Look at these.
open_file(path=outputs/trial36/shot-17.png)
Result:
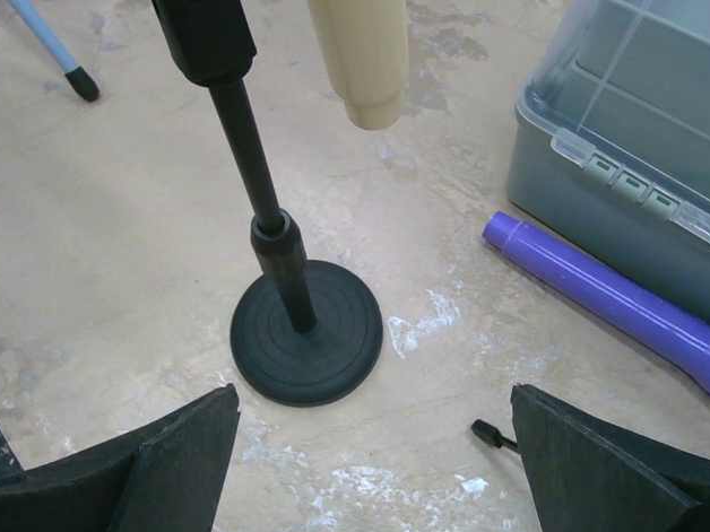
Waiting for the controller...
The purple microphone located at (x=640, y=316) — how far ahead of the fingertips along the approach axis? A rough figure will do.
15 cm more.

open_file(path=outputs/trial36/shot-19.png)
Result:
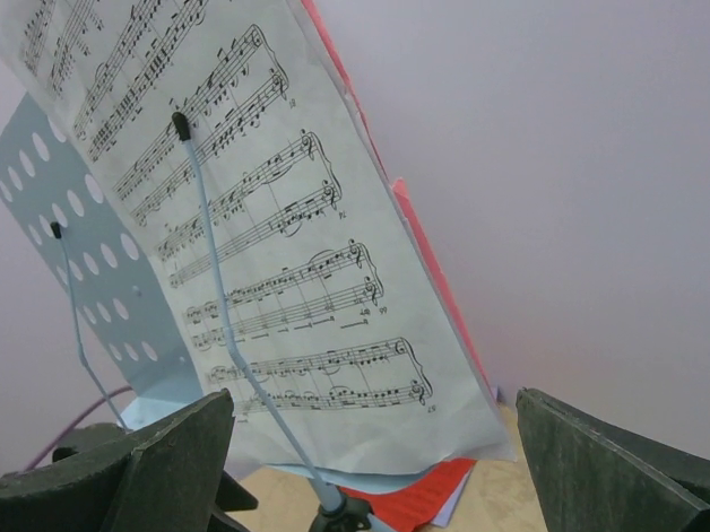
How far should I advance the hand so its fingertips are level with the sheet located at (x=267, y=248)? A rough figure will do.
Close to 10 cm.

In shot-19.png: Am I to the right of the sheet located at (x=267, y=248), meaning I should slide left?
yes

